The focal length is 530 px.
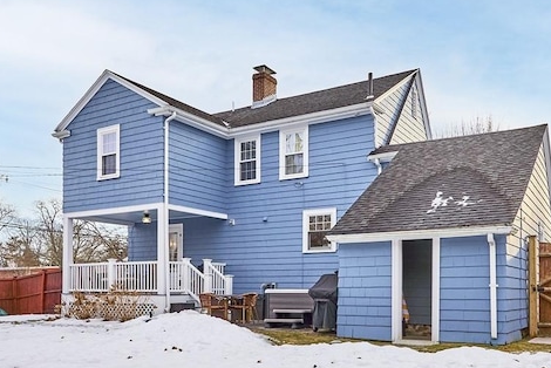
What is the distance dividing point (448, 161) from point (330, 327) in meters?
4.61

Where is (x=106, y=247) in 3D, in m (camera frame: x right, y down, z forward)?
(-9.63, 3.65, 30.83)

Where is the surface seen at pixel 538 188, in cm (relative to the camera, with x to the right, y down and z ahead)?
(603, 9, 1192)

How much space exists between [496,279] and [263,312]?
6969 mm

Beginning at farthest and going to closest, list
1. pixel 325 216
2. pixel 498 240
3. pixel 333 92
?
pixel 333 92, pixel 325 216, pixel 498 240

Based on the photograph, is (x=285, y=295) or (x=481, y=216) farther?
(x=285, y=295)

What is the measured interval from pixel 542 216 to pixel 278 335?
7011mm

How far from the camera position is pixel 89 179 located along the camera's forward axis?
50.5 feet

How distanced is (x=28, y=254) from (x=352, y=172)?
25904 millimetres

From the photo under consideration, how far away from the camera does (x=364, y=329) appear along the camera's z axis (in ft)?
34.2

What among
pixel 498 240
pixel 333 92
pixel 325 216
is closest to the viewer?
pixel 498 240

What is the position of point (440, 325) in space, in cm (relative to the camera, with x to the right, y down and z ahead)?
(304, 260, 959)

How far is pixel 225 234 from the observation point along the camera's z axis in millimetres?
15617

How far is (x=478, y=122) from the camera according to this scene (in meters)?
27.8

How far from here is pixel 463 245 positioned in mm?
9505

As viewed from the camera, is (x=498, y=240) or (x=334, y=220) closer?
(x=498, y=240)

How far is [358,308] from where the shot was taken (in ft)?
34.6

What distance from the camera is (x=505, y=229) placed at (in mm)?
8828

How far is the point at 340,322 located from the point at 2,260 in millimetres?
26464

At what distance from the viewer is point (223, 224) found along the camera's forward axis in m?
15.7

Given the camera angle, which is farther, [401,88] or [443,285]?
[401,88]

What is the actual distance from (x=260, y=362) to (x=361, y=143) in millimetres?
7967

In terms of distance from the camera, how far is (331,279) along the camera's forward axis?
1202 cm
